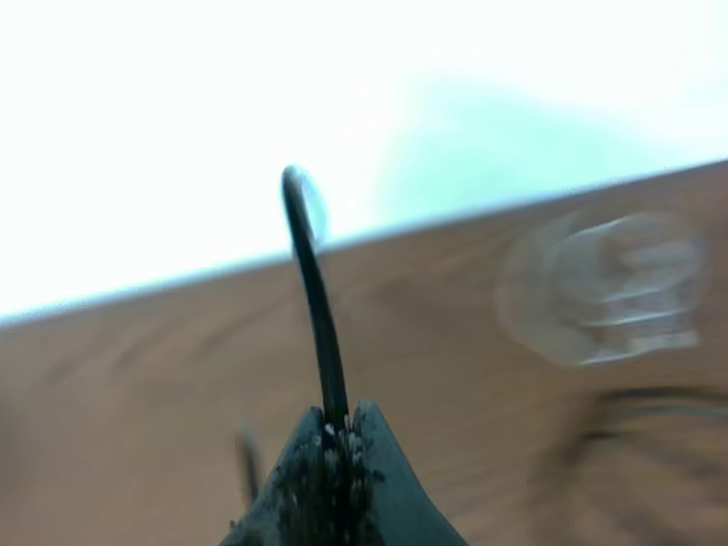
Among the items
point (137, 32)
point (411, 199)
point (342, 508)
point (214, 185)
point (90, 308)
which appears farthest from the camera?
point (90, 308)

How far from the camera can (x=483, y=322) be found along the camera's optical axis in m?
0.546

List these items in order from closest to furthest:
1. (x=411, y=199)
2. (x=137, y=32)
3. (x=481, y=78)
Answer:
(x=137, y=32)
(x=481, y=78)
(x=411, y=199)

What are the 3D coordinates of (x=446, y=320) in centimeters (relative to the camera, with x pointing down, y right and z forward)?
(5.3, 9.0, 55.2)

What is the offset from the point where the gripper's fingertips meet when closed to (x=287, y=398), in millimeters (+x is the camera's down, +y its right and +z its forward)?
(101, -76, 433)

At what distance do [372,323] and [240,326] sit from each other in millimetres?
157

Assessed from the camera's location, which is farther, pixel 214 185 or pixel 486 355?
pixel 486 355

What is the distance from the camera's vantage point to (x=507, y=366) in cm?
51.9

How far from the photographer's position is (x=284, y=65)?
0.392 meters

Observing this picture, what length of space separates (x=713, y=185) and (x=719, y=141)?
0.050m

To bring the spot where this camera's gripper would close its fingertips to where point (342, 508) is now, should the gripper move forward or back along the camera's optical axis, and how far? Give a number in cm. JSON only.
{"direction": "back", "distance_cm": 2.9}

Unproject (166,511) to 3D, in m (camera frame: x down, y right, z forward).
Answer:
(0.242, -0.201, 0.483)

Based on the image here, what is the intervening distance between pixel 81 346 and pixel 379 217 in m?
0.403

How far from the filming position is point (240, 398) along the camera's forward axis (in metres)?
0.533

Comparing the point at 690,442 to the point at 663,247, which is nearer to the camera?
the point at 690,442

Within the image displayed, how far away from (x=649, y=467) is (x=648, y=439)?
26 millimetres

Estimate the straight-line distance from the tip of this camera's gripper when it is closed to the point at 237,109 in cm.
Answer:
38.2

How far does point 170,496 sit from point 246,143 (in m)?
0.363

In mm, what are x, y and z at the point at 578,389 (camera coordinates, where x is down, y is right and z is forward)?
(114, 210, 500)

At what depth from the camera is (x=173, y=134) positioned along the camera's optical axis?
426mm

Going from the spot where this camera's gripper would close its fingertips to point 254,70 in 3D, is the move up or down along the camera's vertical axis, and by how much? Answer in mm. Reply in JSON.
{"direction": "up", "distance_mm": 198}

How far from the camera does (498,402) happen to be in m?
0.502

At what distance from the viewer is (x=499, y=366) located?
0.520m

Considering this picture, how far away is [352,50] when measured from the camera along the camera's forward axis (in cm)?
39.3

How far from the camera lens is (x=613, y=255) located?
56.7cm

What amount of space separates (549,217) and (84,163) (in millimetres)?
507
